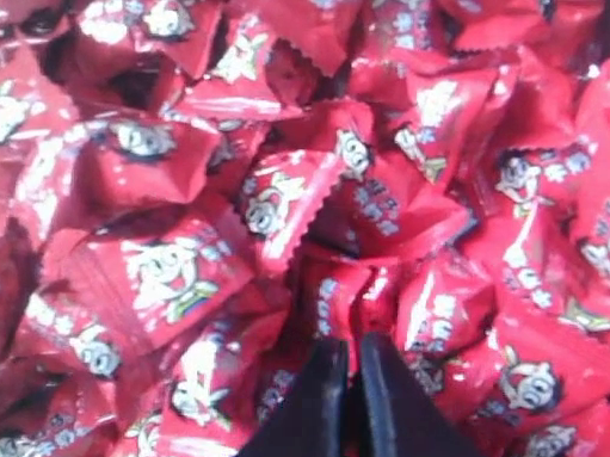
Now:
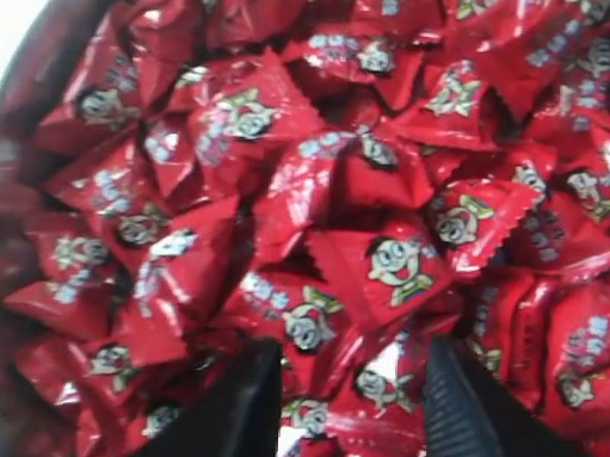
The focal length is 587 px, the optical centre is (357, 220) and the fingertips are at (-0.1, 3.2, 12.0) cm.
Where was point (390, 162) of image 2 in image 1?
[156, 151]
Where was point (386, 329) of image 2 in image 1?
[167, 350]
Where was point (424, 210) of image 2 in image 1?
[234, 196]
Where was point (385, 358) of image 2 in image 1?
[192, 375]
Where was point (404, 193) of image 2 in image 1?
[173, 187]
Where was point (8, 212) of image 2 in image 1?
out of view
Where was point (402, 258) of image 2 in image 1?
[176, 265]
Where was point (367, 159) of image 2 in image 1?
[122, 151]
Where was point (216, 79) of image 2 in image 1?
out of view
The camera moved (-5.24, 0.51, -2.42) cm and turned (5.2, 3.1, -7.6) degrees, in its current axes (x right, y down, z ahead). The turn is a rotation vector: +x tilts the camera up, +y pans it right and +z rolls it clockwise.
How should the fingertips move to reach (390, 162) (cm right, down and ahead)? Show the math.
In image 1: (156, 151)
Lens distortion: small
Without the rotation = (156, 151) rotated by (-5.2, -3.1, 7.6) degrees = (129, 175)
Parallax in x = 129 - 390 = -261 px
Pixels from centre = 129 - 357 = -228 px
Depth = (focal length * move right - pixels from centre * move ahead) / parallax = (587 * (-5.24) - (-228) * (-2.42)) / (-261) = (-3075.88 - 551.76) / (-261) = -3627.64 / (-261) = 13.9 cm
Right of the camera = (x - centre x) * depth / focal length = (390 - 357) * 13.9 / 587 = 0.8 cm
Down from the camera = (y - centre y) * depth / focal length = (162 - 220) * 13.9 / 587 = -1.4 cm
Offset = (right, down, depth) - fingertips = (0.8, -1.4, 13.9) - (-0.1, 3.2, 12.0) = (0.9, -4.6, 1.9) cm
Would the fingertips close on that exact spot? no
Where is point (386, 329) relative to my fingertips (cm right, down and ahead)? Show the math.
In image 1: (167, 350)
Lens distortion: small
Without the rotation = (167, 350) rotated by (-5.2, -3.1, 7.6) degrees = (106, 380)
Parallax in x = 106 - 386 = -280 px
Pixels from centre = 106 - 357 = -251 px
Depth = (focal length * move right - pixels from centre * move ahead) / parallax = (587 * (-5.24) - (-251) * (-2.42)) / (-280) = (-3075.88 - 607.42) / (-280) = -3683.3 / (-280) = 13.2 cm
Right of the camera = (x - centre x) * depth / focal length = (386 - 357) * 13.2 / 587 = 0.7 cm
Down from the camera = (y - centre y) * depth / focal length = (329 - 220) * 13.2 / 587 = 2.5 cm
Offset = (right, down, depth) - fingertips = (0.7, 2.5, 13.2) - (-0.1, 3.2, 12.0) = (0.8, -0.7, 1.2) cm
Would the fingertips close on that exact spot? maybe
